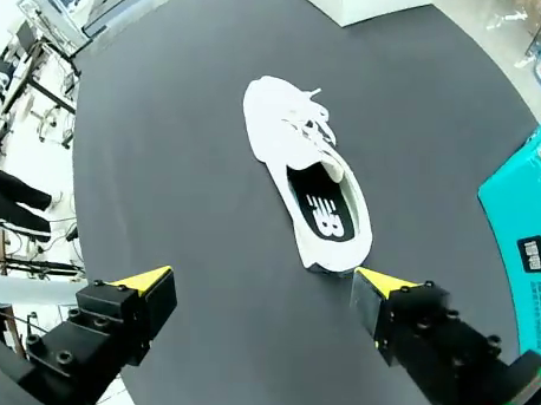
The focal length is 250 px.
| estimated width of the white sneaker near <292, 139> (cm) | 7.3 |
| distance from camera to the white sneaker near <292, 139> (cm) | 25.3 |
